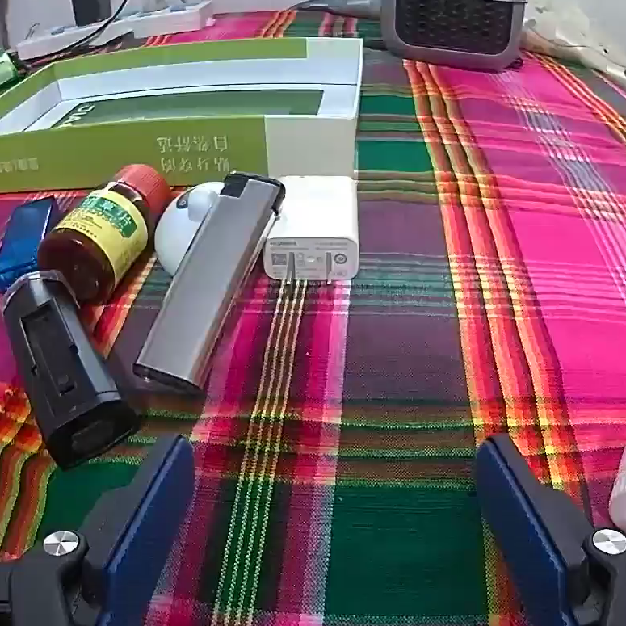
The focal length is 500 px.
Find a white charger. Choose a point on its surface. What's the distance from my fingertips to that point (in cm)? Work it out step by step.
Where the fingertips would meet: pixel (335, 452), depth ≈ 12.9 cm
White charger: pixel (315, 235), depth ≈ 16.1 cm
Ahead = object depth - fingertip depth = 16.1 - 12.9 = 3.2 cm
Right of the fingertips ≈ -0.6 cm
Down from the fingertips ≈ -6.3 cm
Total distance = sqrt(ahead^2 + right^2 + down^2) = sqrt(3.2^2 + (-0.6)^2 + (-6.3)^2) = 7.1 cm
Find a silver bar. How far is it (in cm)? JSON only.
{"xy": [204, 290], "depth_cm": 14.4}
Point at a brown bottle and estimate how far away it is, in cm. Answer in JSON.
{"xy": [102, 243], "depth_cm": 15.1}
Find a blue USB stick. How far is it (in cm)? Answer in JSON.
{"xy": [22, 243], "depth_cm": 16.9}
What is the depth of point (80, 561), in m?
0.066
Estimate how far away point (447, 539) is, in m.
0.107
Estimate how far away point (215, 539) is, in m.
0.107
